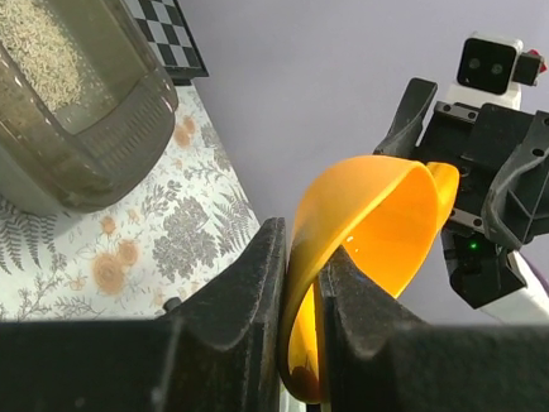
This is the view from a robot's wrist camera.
(1) For this image, determine the depth of the surface at [233, 236]. Round it. Answer in a sentence.
Solution: The surface at [233, 236] is at a depth of 31 in.
(2) Camera distance of the surface at [106, 187]? Round it. Answer in a sentence.
Solution: From the look of it, the surface at [106, 187] is 18 in from the camera.
(3) i need the depth for the surface at [22, 173]
Round it. Answer in a sentence.
Solution: The surface at [22, 173] is at a depth of 16 in.
